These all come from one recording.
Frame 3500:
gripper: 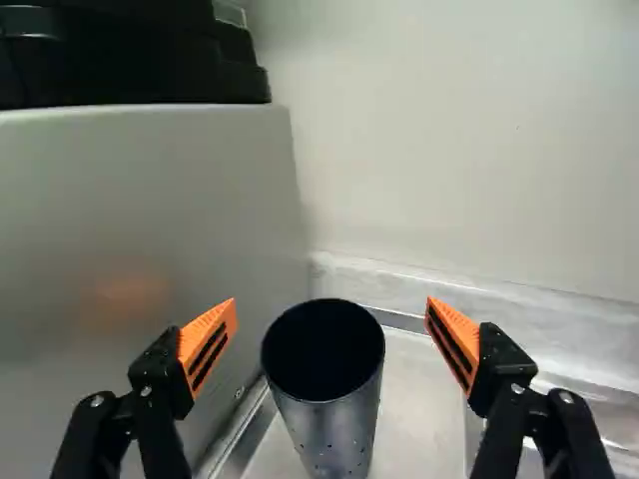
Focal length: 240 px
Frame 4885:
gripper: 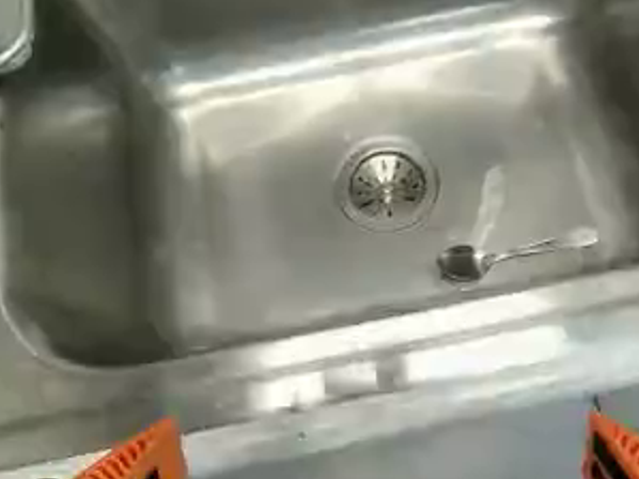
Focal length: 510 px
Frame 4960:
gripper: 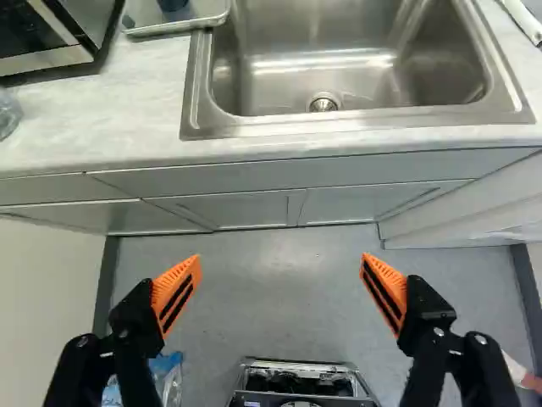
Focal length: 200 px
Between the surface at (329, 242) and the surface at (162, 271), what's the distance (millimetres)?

roughly 925 millimeters

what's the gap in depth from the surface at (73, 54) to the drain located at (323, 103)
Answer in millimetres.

The drain located at (323, 103) is 244 millimeters farther back.

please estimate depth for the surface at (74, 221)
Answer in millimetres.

The surface at (74, 221) sits about 756 millimeters away.

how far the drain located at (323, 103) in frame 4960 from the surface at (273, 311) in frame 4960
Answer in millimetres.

Close to 959 millimeters.

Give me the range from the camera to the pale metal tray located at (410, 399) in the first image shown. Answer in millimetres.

Looks like 284 millimeters.

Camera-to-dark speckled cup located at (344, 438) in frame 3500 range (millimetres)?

About 158 millimeters.

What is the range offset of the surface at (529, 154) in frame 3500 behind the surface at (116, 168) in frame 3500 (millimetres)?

By about 124 millimeters.

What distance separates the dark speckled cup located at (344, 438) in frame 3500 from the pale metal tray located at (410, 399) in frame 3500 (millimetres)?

163 millimeters

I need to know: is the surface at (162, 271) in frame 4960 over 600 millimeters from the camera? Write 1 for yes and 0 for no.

1

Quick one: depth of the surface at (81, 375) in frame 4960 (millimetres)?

Somewhere near 85 millimeters.

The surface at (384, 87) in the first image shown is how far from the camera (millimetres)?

Close to 288 millimeters.

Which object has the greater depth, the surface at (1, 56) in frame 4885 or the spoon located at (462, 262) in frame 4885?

I think the spoon located at (462, 262) in frame 4885.

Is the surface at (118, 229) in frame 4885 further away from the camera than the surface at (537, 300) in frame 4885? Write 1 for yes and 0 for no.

1

